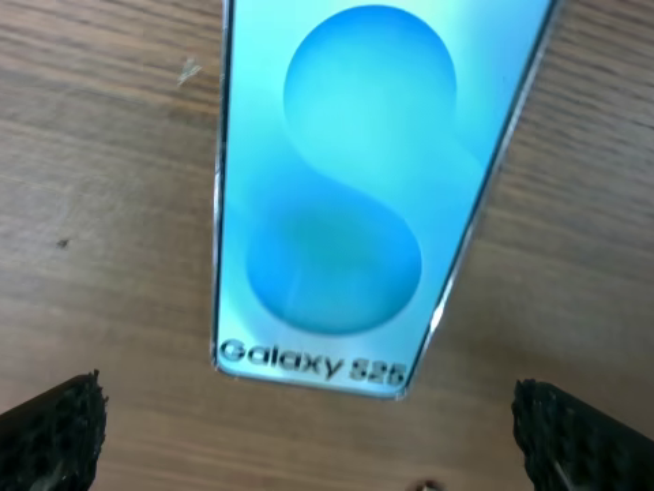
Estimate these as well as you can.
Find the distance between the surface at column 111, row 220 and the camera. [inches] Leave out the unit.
5.2
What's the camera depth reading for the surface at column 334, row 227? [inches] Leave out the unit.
4.8
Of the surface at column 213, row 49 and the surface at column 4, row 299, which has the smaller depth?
surface at column 213, row 49
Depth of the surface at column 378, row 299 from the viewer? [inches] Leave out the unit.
5.3
